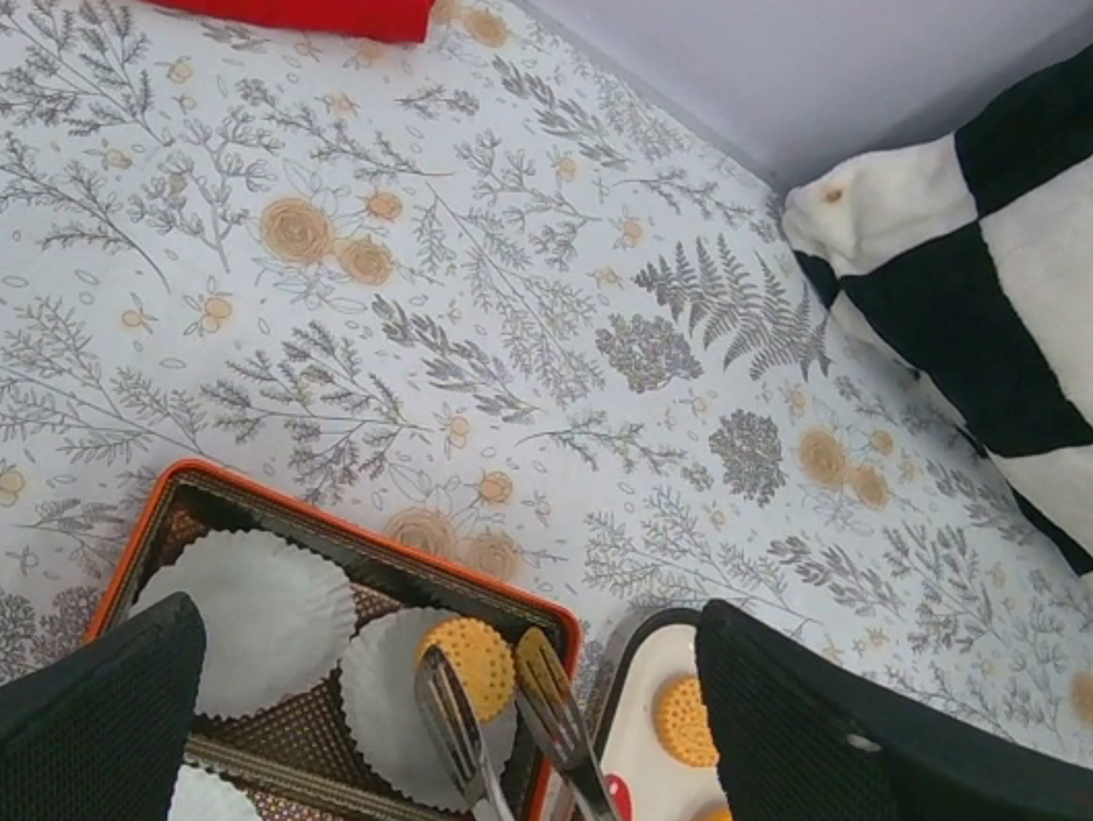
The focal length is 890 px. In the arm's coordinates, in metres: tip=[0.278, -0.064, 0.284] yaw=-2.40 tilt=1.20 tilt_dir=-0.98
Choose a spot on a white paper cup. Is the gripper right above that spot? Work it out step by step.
White paper cup: pixel (391, 724)
Going straight down, the gripper lands at: (236, 716)
Gap right in the image ≈ 0.073 m
Gap up in the image ≈ 0.000 m
Image right, in the arm's axes = (cos(yaw), sin(yaw)) = (cos(-2.40), sin(-2.40)) = (-0.737, -0.675)
Image up, in the arm's axes = (-sin(yaw), cos(yaw)) = (0.675, -0.737)
Move = gap right · image right + gap up · image up = 0.073 · (-0.737, -0.675) + 0.000 · (0.675, -0.737) = (-0.054, -0.049) m
New position = tip + move = (0.278, -0.064) + (-0.054, -0.049) = (0.224, -0.113) m
Distance to move = √((-0.054)² + (-0.049)²) = 0.073 m
Lined up (within 0.02 m)? 0.073 ≥ 0.02, so no
